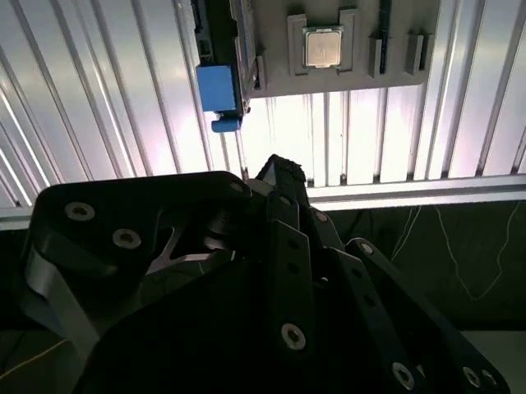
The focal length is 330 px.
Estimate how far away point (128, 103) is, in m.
0.364
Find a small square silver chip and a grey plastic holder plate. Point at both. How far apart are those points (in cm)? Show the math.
Small square silver chip: pixel (322, 41), depth ≈ 30.1 cm
Grey plastic holder plate: pixel (282, 20), depth ≈ 30.3 cm
Offset in the image plane ≈ 4.3 cm
Depth offset = 30.3 - 30.1 = 0.2 cm
Straight-line distance = √(offset in the image plane² + depth offset²) = √(4.3² + 0.2²) = 4.3 cm
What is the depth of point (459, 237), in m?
1.464
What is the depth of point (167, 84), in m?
0.351
